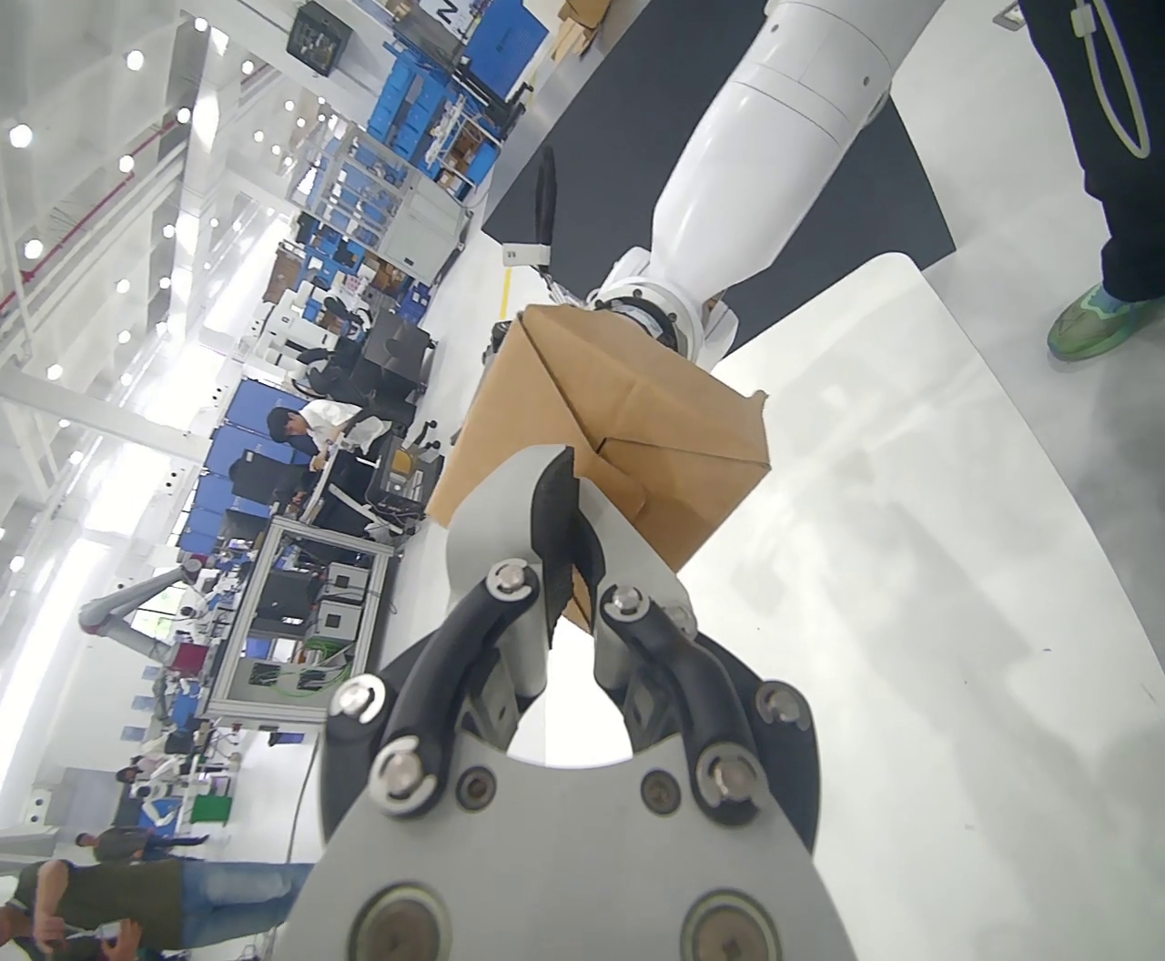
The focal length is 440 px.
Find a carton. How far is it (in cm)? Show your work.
Pixel: (628, 410)
Edge pixels: (476, 396), (737, 507)
Span in pixels = sqrt((737 - 476)^2 + (507 - 396)^2) = 284 px
True span: about 9.9 cm
Depth = focal length * true span / span in pixels = 440 * 9.9 / 284 = 15.3 cm
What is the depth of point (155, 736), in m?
4.172
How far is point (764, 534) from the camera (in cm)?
44.9
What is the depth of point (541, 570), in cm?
9.8
